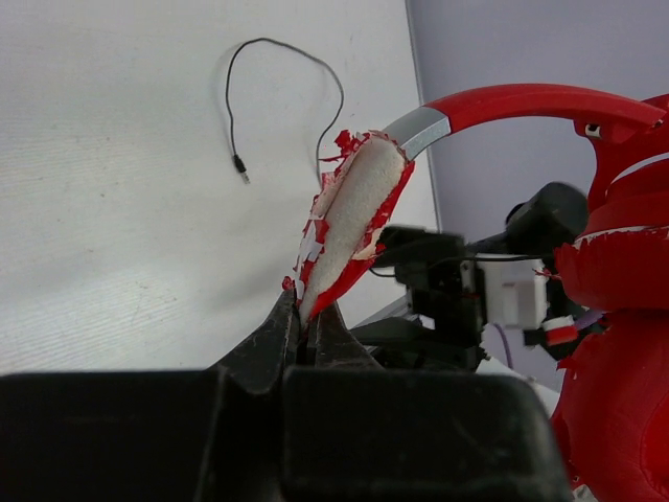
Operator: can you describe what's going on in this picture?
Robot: a dark gripper at the bottom of the view is up against the worn, peeling end of a red headphone band. the rest of the red headphones is on the right, and a thin dark cable lies on a pale tabletop behind. there's also some blurry black equipment past the gripper.
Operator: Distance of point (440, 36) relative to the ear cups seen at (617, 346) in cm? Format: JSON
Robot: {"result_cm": 73.9}
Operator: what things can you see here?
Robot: there's a pair of worn red headphones, a thin dark cable, a pale tabletop, some blurry black equipment and the dark gripper.
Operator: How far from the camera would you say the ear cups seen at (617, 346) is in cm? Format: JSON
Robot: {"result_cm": 14.2}
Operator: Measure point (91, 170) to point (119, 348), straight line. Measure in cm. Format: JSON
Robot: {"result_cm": 16.0}
